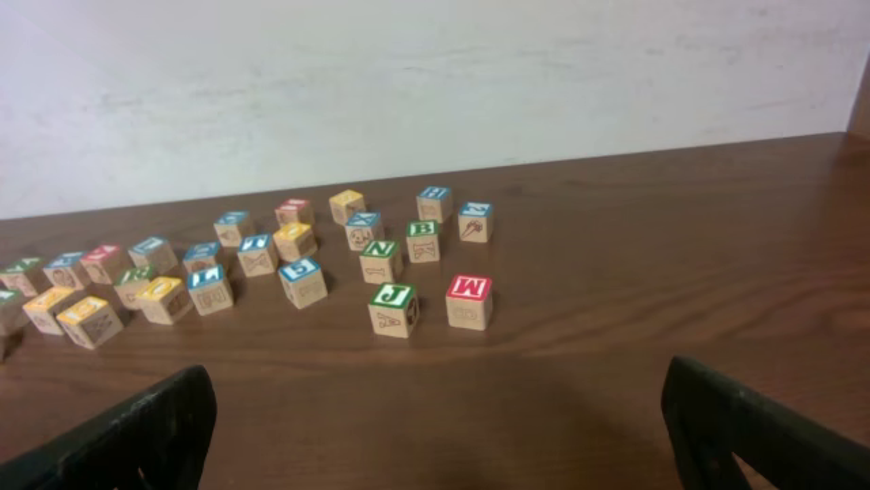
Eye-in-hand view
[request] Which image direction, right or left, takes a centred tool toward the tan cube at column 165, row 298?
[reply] Left
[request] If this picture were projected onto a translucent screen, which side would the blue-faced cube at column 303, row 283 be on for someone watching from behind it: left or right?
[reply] Right
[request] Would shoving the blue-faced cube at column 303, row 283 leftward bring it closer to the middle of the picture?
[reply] No
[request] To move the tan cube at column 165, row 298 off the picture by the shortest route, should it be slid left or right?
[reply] Left
